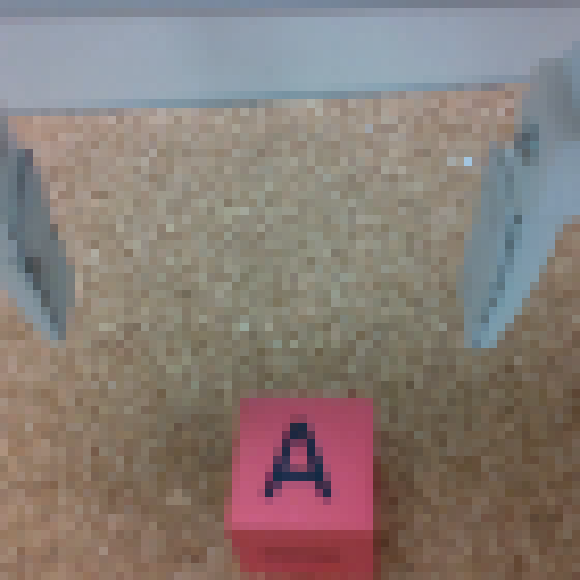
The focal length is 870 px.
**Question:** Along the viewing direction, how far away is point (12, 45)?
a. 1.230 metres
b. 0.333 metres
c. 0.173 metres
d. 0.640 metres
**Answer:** b. 0.333 metres

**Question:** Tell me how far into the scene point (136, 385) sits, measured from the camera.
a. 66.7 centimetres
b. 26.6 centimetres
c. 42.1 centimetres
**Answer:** b. 26.6 centimetres

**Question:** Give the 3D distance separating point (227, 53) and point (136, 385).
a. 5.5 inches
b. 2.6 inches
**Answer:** a. 5.5 inches

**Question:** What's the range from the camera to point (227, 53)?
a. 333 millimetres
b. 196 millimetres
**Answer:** a. 333 millimetres

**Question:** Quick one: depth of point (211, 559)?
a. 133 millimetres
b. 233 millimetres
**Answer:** b. 233 millimetres

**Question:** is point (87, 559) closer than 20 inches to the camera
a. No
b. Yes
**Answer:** b. Yes

